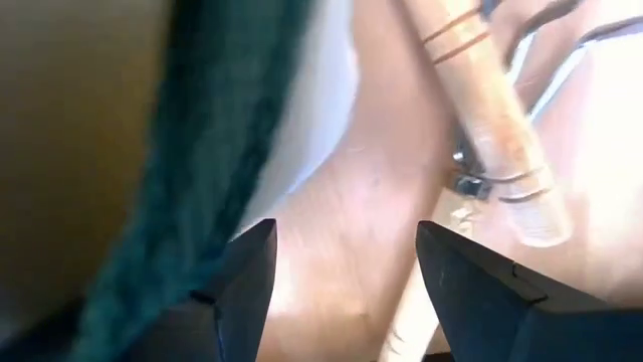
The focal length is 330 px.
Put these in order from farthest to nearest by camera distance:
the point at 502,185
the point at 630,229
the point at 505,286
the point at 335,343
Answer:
1. the point at 335,343
2. the point at 630,229
3. the point at 502,185
4. the point at 505,286

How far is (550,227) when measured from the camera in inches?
3.97

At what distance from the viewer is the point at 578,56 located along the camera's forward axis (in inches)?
4.18

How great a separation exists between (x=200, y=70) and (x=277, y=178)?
4.6 cm

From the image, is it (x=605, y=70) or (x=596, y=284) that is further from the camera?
(x=596, y=284)

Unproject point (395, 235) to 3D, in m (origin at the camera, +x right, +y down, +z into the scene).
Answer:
(0.031, 0.023, 0.135)

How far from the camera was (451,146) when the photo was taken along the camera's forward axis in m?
0.119

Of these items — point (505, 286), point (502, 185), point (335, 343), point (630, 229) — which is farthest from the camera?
point (335, 343)

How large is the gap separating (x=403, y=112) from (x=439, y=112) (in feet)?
0.041

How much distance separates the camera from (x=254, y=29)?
0.103 metres

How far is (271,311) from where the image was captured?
15.5 centimetres

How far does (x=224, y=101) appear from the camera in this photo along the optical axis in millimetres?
110

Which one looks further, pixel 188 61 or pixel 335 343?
pixel 335 343

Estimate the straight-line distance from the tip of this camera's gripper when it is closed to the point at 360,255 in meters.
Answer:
0.034

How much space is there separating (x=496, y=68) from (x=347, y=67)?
46mm

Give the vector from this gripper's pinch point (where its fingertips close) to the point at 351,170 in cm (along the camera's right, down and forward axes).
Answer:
(0.1, -2.2, 1.6)

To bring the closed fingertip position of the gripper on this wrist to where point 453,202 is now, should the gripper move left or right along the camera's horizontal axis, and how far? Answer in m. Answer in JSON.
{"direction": "right", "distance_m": 0.036}

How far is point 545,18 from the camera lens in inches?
4.03

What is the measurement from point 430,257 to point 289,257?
6.7cm

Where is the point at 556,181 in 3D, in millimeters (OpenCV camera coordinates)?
(90, 1, 123)

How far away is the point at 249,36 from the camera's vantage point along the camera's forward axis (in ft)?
0.341

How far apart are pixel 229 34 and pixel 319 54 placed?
0.097 feet

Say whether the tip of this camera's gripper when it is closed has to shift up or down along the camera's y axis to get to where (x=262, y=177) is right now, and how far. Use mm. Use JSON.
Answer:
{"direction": "up", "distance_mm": 19}

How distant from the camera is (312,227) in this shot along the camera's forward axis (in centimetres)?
13.6

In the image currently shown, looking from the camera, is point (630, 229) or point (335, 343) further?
point (335, 343)

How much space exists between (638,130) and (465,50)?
7.7 centimetres

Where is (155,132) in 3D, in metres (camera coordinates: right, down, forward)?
(-0.059, -0.017, 0.117)
